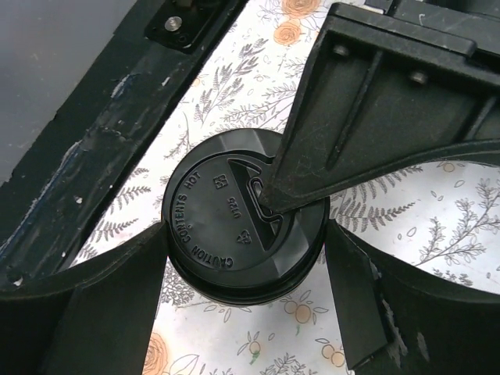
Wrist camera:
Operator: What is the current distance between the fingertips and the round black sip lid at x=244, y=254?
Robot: Roughly 0.012 m.
